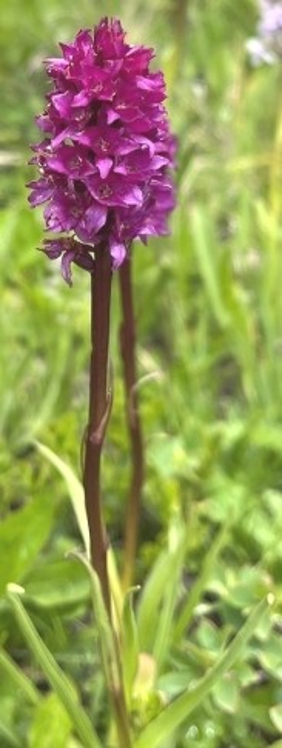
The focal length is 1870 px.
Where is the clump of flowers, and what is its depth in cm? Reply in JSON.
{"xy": [104, 151], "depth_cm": 30.4}
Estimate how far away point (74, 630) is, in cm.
42.3
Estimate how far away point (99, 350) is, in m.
0.32
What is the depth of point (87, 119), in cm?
30.4
